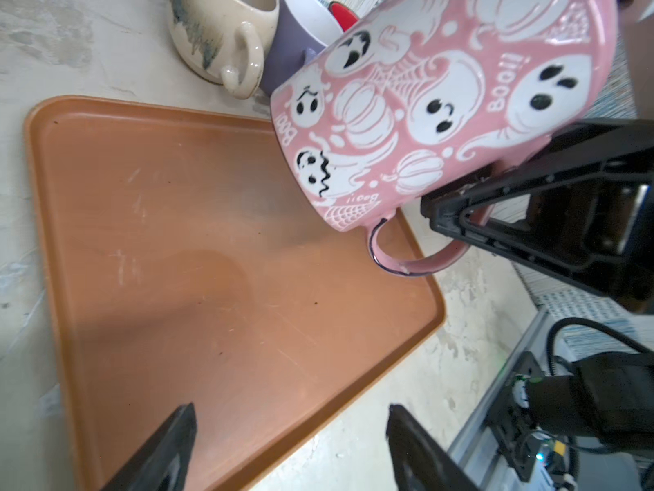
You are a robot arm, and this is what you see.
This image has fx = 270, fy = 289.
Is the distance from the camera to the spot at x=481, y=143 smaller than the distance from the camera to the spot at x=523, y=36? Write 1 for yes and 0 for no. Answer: 0
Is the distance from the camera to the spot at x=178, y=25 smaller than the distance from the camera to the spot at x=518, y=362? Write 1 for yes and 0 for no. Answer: 1
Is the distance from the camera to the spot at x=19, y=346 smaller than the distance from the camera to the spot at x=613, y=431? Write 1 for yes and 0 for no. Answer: 1
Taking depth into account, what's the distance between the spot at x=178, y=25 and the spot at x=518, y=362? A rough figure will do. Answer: Close to 60 cm.
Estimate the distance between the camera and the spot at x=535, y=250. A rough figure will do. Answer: Around 15 cm.
